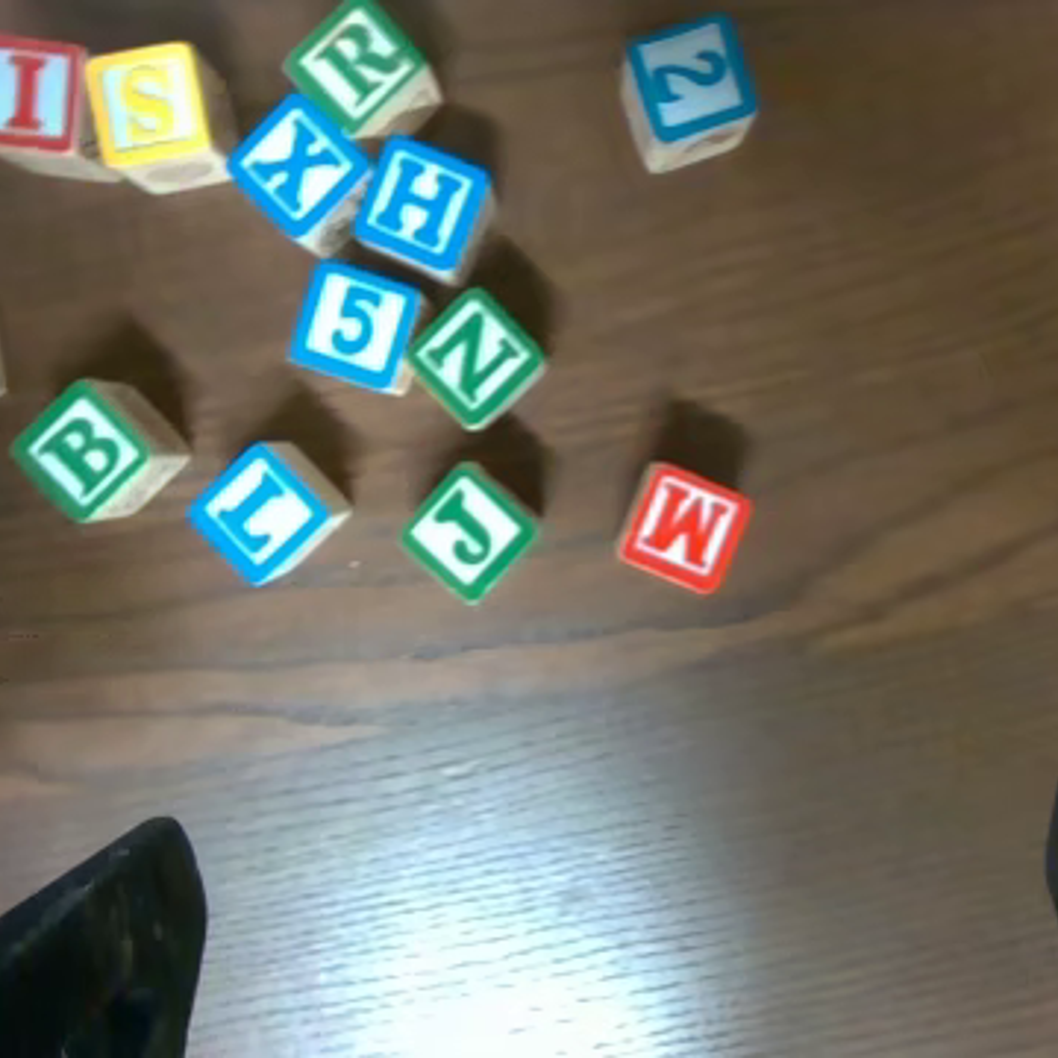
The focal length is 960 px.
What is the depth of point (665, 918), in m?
0.32
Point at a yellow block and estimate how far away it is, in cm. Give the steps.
Pixel: (142, 83)
Endpoints: (94, 116), (203, 95)
Size in the image = √((203 − 94)² + (116 − 95)²) = 111 px
Physical size ≈ 3.1 cm
Distance = focal length × physical size / size in the image = 960 × 3.1 / 111 = 26.8 cm
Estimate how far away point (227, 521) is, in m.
0.27
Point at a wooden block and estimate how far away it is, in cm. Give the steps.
Pixel: (104, 454)
Endpoints: (53, 499), (149, 403)
Size in the image = √((149 − 53)² + (499 − 403)²) = 136 px
Physical size ≈ 3.9 cm
Distance = focal length × physical size / size in the image = 960 × 3.9 / 136 = 27.5 cm
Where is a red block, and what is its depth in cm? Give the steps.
Pixel: (683, 527)
Endpoints: (634, 508), (735, 549)
Size in the image = √((735 − 634)² + (549 − 508)²) = 109 px
Physical size ≈ 3.1 cm
Distance = focal length × physical size / size in the image = 960 × 3.1 / 109 = 27.3 cm
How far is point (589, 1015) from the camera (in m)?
0.32
